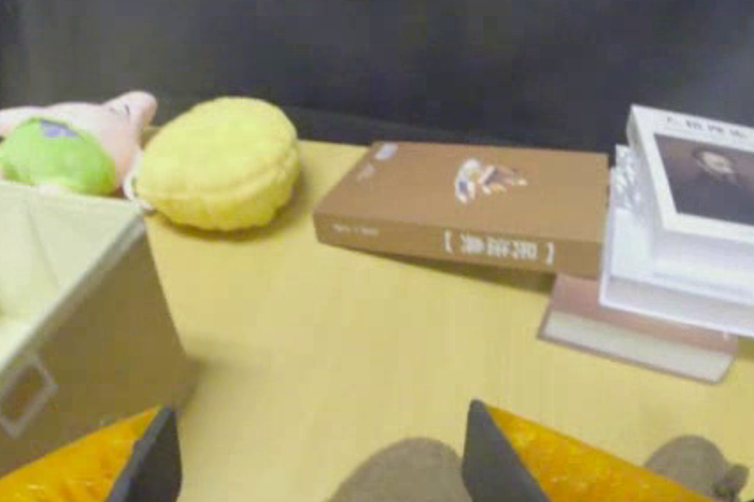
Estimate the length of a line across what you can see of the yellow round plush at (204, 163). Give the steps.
Physical size ≈ 15.5 cm
Endpoints: (137, 163), (298, 163)
Size in the image = 298 − 137 = 161 px
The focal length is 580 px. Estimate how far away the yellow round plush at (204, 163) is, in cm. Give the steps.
Depth = focal length × physical size / size in the image = 580 × 15.5 / 161 = 55.8 cm
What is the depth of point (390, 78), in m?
0.800
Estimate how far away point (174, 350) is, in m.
0.365
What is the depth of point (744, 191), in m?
0.410
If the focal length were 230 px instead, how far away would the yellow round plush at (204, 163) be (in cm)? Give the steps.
Depth = focal length × physical size / size in the image = 230 × 15.5 / 161 = 22.1 cm
